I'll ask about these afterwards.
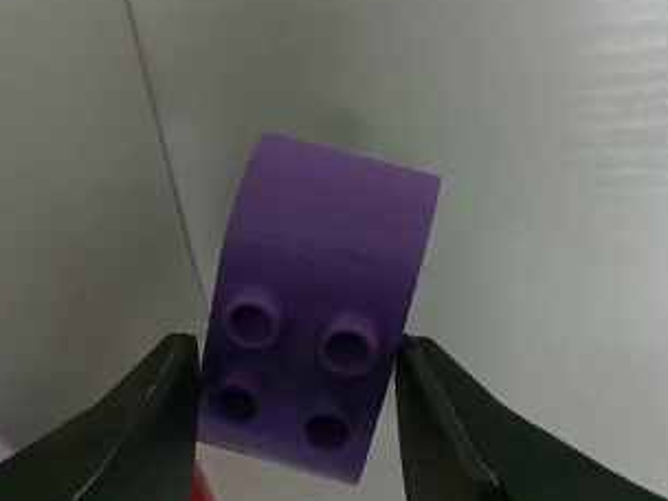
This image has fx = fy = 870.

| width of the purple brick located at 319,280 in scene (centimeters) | 3 |
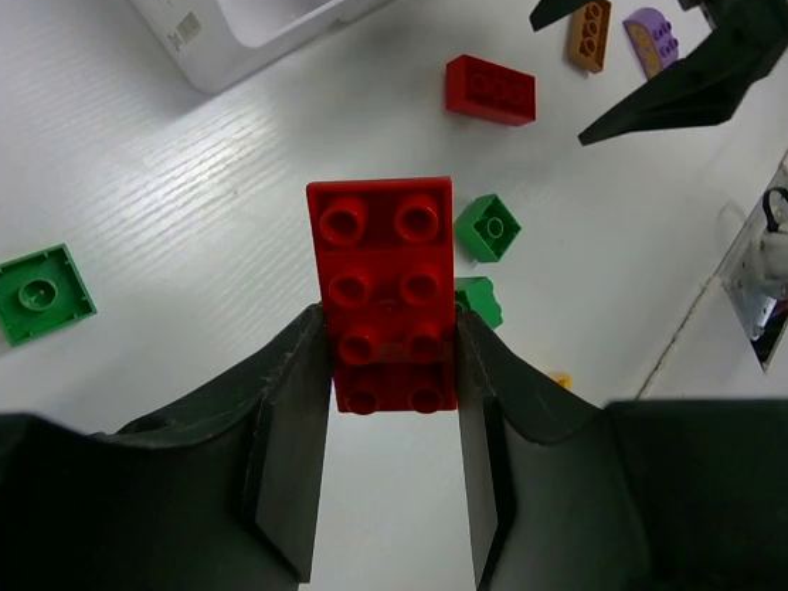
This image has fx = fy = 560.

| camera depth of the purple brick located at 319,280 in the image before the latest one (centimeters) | 14 |
